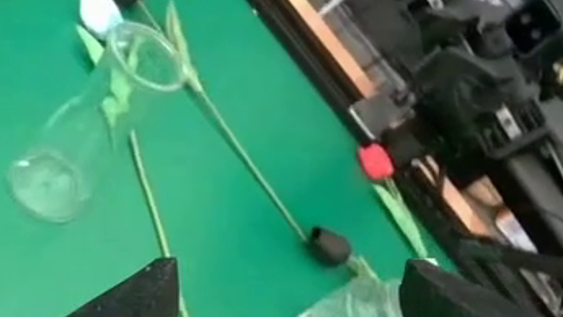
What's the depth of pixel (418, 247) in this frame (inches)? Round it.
27
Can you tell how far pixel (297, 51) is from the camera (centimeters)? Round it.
72
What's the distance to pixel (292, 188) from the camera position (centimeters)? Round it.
57
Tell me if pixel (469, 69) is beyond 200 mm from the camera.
yes
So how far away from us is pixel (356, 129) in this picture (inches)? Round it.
28
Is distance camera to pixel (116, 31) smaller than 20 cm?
no
